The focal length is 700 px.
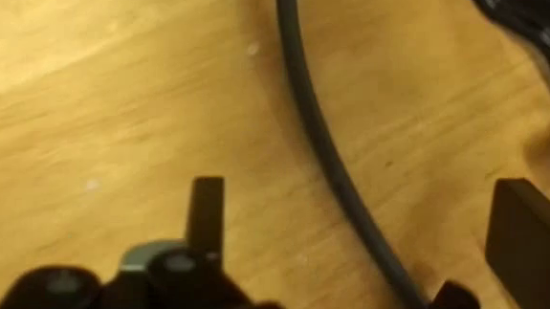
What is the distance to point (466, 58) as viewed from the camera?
0.31 meters

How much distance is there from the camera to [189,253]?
4.84 inches

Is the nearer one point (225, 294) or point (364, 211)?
point (225, 294)

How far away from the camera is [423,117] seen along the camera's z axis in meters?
0.30

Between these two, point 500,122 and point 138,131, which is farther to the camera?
point 500,122

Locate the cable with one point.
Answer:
(312, 111)

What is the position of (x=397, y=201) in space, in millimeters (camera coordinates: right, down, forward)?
(51, 20, 297)

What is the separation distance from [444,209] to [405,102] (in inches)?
1.89

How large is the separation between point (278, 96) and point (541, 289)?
0.533 feet

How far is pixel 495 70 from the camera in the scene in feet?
1.01

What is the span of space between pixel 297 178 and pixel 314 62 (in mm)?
49

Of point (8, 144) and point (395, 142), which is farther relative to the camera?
point (395, 142)

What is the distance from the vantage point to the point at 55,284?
11.0 centimetres

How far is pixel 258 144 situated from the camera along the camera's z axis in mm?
287

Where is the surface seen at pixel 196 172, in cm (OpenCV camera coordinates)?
(-3.2, 0.7, 28.2)

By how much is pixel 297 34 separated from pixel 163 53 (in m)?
0.05

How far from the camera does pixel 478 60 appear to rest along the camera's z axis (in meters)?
0.31

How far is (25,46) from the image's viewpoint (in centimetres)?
27.1
